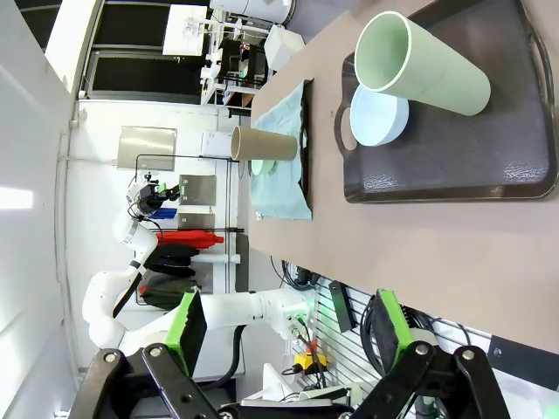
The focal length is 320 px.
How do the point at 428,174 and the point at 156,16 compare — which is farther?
the point at 156,16

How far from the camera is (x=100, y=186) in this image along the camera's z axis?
3.761 meters

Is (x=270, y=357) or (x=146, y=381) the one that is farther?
(x=270, y=357)

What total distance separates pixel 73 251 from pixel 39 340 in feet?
4.839

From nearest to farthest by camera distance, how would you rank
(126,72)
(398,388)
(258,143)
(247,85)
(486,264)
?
(398,388) → (486,264) → (258,143) → (247,85) → (126,72)

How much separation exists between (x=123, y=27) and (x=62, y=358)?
4628mm

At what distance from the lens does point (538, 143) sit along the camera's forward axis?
0.255m

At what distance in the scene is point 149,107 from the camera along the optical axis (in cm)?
396.7

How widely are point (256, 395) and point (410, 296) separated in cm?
95.8

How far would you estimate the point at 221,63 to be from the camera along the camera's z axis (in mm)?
2723

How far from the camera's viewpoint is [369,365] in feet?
2.428

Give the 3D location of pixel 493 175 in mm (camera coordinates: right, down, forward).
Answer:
(248, -48, 314)

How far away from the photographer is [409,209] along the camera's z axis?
457mm

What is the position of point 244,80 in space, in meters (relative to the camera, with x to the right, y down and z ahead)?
(-0.394, -1.351, 2.934)

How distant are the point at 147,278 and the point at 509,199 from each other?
13.621 feet

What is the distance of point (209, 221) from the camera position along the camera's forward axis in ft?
14.269

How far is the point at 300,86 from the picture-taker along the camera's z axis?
0.757m

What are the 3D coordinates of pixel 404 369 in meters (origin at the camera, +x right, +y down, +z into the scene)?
(0.037, 0.047, 0.084)

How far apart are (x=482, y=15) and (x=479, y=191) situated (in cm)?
23.7

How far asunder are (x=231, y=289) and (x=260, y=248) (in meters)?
3.483

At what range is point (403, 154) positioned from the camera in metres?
0.460

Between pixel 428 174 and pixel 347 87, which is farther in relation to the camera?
pixel 347 87

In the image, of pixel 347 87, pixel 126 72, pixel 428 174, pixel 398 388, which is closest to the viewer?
pixel 398 388
